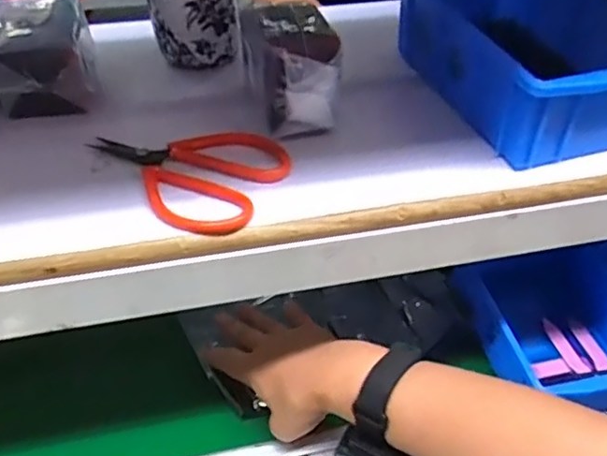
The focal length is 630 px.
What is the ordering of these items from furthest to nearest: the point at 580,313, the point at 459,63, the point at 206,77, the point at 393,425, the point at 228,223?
the point at 580,313 > the point at 206,77 > the point at 459,63 > the point at 393,425 > the point at 228,223

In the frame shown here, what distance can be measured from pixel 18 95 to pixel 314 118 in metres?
0.200

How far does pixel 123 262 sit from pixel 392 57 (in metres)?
0.288

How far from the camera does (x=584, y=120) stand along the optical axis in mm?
394

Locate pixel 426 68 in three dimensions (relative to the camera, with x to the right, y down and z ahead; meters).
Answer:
(0.094, -0.119, 0.488)

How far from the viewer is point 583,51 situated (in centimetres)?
49.0

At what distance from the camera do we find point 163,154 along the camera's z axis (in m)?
0.409

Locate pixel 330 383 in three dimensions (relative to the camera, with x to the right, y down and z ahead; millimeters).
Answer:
(20, 111, 437)

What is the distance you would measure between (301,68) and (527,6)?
0.245m

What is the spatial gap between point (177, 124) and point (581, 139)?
0.879ft

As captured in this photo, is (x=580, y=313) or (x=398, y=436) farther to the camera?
(x=580, y=313)

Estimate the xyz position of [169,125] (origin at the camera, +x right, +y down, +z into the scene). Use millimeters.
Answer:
(-90, -68, 442)

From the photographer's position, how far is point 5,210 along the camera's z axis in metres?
0.391

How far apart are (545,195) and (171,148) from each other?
241 millimetres

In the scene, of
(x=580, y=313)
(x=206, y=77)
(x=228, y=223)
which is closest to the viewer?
(x=228, y=223)

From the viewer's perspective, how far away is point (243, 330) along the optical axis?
1.762 ft

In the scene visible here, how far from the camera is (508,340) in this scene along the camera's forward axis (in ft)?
1.681

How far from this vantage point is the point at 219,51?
0.501 m

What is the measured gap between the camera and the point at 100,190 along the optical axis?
39.5 cm

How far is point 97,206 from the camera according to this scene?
1.265ft

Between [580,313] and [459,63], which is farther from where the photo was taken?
[580,313]

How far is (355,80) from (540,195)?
0.194m

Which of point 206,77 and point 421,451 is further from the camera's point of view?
point 206,77
